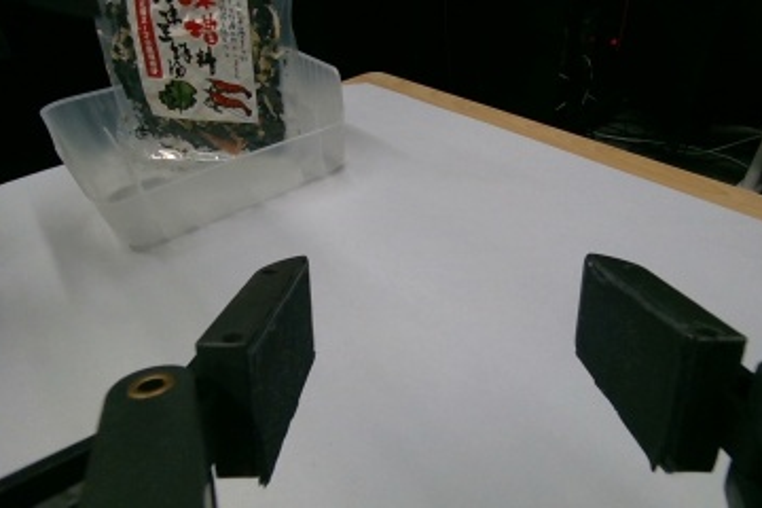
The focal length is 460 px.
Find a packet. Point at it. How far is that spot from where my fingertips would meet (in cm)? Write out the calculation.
Where the fingertips would meet: at (444, 280), depth ≈ 11.2 cm
Packet: at (195, 51), depth ≈ 38.0 cm
Forward = object depth − fingertip depth = 38.0 − 11.2 = 26.8 cm
Right of the fingertips ≈ -18.5 cm
Down from the fingertips ≈ -17.4 cm
Distance = √(forward² + right² + down²) = √(26.8² + (-18.5)² + (-17.4)²) = 36.9 cm
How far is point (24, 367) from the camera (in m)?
0.289
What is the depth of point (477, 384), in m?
0.260
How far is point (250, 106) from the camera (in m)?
0.411
